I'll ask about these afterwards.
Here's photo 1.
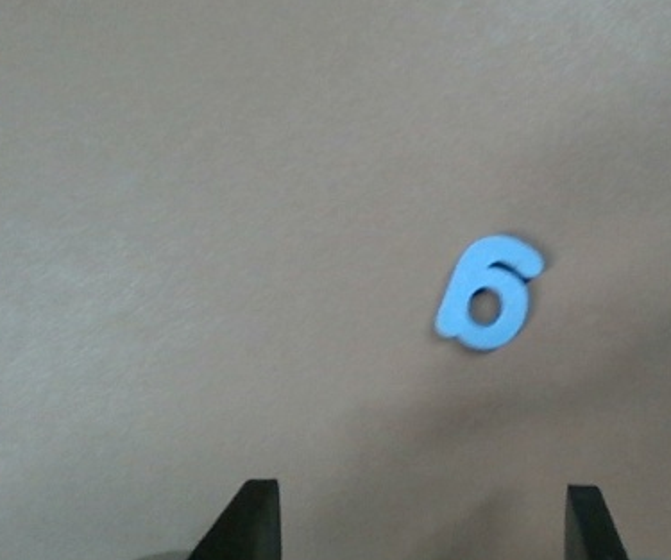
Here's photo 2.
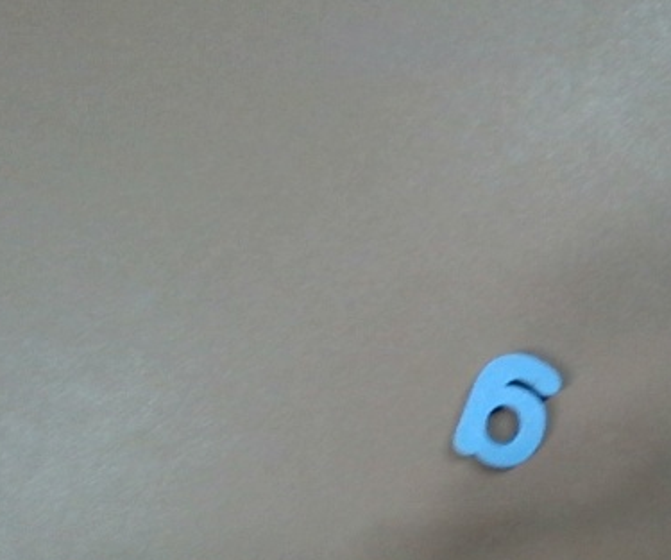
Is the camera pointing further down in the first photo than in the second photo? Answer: Yes
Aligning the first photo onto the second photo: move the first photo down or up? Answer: Down
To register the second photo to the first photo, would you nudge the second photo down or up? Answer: Up
